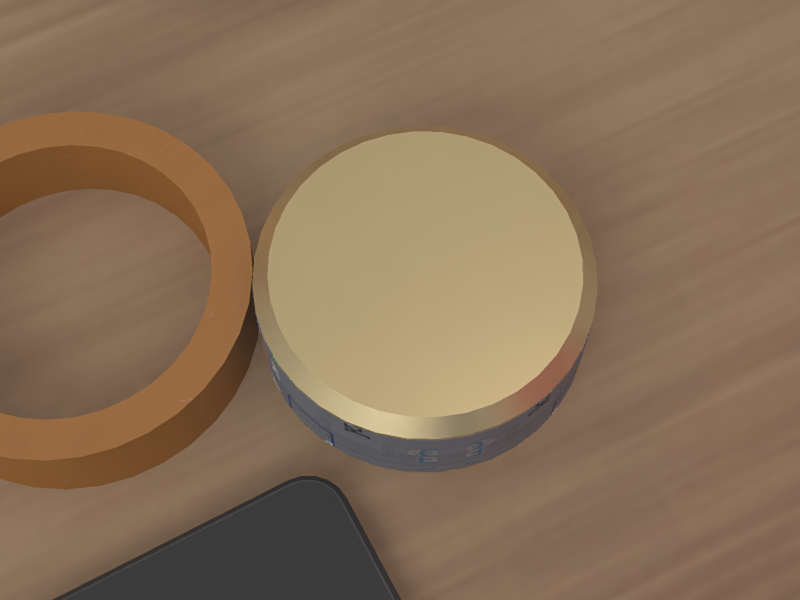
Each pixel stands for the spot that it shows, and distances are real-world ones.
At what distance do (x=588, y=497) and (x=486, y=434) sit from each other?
0.128 ft

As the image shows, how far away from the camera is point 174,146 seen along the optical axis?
1.231 ft

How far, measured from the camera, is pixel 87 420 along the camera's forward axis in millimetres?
344

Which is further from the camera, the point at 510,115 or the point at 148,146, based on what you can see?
the point at 510,115

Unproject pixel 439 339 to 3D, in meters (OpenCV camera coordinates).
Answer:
(0.009, 0.009, 0.341)

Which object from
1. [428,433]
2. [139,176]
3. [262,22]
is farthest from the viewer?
[262,22]

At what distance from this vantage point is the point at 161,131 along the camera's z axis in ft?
1.237

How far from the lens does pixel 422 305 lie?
0.345 m

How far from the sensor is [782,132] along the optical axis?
40.5cm

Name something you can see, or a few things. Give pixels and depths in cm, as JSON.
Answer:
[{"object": "can", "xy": [424, 297], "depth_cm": 34.6}]

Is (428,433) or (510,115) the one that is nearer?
(428,433)

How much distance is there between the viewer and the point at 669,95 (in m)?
0.410

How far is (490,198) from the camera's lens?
1.170 ft

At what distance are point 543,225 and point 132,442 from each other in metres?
0.113

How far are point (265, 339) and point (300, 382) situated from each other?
14 millimetres

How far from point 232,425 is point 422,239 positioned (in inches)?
2.76

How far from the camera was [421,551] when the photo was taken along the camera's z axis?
35.6 cm

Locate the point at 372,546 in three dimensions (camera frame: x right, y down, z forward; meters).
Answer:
(-0.007, 0.060, 0.350)
